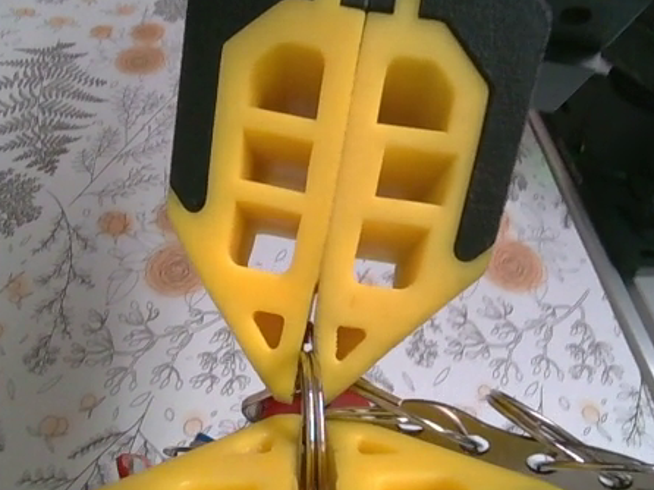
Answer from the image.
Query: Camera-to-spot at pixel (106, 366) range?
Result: The depth is 11.6 inches.
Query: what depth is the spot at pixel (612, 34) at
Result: Roughly 4.5 inches from the viewpoint.
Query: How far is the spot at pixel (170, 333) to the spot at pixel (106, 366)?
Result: 1.4 inches
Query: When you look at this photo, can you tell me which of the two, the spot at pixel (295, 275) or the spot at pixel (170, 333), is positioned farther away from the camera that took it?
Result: The spot at pixel (170, 333), I'd say.
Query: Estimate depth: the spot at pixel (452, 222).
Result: Depth: 3.4 inches.
